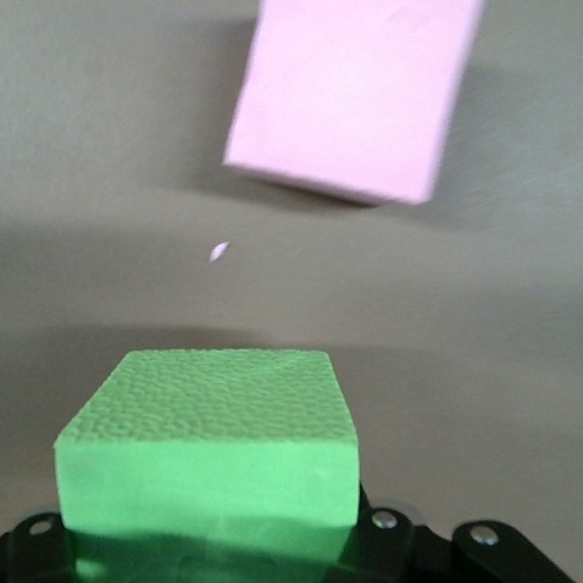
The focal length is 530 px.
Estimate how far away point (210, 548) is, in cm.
10.6
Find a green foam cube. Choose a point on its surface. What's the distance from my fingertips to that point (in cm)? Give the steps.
Where the fingertips would meet: at (227, 465), depth: about 16.4 cm
Green foam cube: at (221, 448), depth: about 10.2 cm
Forward = object depth - fingertip depth = 10.2 - 16.4 = -6.2 cm
Right of the fingertips: about 0.3 cm
Down from the fingertips: about -2.6 cm
Straight-line distance = sqrt(forward^2 + right^2 + down^2) = sqrt((-6.2)^2 + 0.3^2 + (-2.6)^2) = 6.7 cm
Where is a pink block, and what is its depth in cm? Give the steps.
Location: (363, 39)
Opposite edges: (251, 50), (454, 96)
Apparent size = sqrt((454 - 251)^2 + (96 - 50)^2) = 208 px
Actual size: about 5.9 cm
Depth = focal length * actual size / apparent size = 530 * 5.9 / 208 = 15.0 cm
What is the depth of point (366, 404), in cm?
22.1
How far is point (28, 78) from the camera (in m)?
0.208
